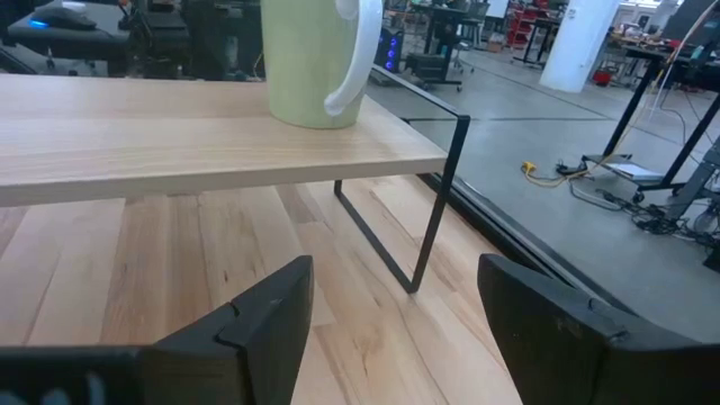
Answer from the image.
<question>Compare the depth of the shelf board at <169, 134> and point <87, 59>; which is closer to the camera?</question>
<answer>The shelf board at <169, 134>.</answer>
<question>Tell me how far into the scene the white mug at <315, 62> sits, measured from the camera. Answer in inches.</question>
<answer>10.2 in.</answer>
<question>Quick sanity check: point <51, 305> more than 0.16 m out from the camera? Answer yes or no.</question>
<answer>Yes.</answer>
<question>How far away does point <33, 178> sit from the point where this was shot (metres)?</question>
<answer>0.176 m.</answer>
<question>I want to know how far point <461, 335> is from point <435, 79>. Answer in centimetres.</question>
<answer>479.8 cm.</answer>
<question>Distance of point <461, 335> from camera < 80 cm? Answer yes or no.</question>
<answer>Yes.</answer>
